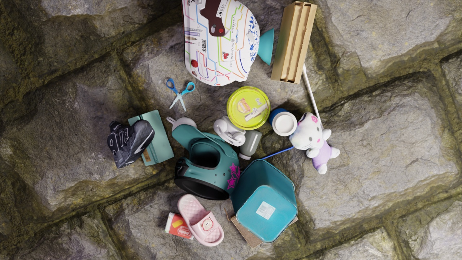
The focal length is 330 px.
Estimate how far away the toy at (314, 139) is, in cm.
113.9
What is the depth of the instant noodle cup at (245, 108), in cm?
114.1
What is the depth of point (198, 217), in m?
1.188
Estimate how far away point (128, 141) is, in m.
1.101
